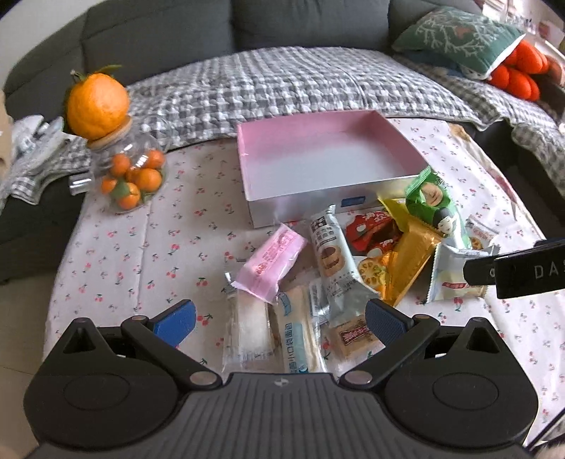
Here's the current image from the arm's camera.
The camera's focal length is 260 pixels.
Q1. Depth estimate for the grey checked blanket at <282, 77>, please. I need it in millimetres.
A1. 459 millimetres, roughly.

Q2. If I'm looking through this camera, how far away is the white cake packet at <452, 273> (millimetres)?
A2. It's about 219 millimetres away.

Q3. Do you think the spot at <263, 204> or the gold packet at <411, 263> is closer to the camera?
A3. That would be the gold packet at <411, 263>.

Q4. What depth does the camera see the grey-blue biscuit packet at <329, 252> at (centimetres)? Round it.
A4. Depth: 24 centimetres.

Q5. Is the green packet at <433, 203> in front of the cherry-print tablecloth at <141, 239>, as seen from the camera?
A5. yes

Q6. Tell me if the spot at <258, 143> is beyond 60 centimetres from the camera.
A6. no

